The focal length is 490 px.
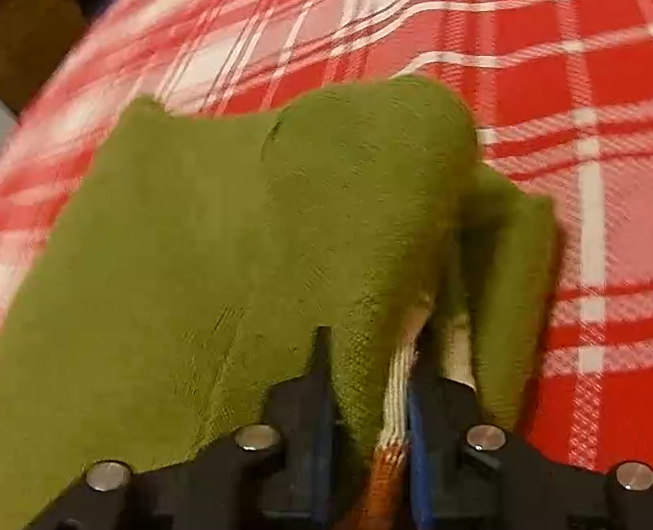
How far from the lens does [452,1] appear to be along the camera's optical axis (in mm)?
200

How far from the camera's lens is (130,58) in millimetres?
386

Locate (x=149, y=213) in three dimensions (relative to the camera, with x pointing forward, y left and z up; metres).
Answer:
(0.178, 0.067, 0.018)

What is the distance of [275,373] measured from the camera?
0.105 meters

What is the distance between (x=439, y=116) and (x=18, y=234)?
33.4 centimetres

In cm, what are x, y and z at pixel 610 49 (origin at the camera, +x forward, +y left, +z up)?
(14.5, -10.4, 7.7)

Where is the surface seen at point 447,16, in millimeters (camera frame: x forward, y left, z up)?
(195, -53, 112)

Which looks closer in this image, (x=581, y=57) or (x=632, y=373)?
(x=632, y=373)

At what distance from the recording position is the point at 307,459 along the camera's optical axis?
0.248ft

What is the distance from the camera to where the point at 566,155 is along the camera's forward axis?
13.6 cm

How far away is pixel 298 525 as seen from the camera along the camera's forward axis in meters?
0.066

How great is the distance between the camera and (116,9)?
548mm

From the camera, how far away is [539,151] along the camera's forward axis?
14.2cm

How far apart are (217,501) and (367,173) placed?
0.080 meters

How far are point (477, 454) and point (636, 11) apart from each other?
0.582 feet

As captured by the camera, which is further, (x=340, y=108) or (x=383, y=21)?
(x=383, y=21)

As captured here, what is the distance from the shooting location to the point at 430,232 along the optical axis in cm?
10.5

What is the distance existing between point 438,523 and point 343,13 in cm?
24.7

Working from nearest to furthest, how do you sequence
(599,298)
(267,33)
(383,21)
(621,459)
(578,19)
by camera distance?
(621,459) → (599,298) → (578,19) → (383,21) → (267,33)

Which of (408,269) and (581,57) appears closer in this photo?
(408,269)

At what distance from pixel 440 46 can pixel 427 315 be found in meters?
0.133

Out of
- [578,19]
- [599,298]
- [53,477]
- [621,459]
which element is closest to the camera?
[621,459]

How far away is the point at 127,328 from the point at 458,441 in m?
0.113
